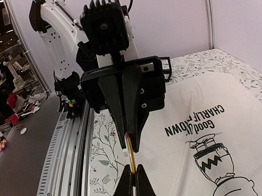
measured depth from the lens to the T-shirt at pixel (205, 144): 285 mm
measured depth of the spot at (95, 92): 160 mm
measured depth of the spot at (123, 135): 111 mm
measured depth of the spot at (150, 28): 648 mm
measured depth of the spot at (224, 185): 194 mm
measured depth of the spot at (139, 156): 314 mm
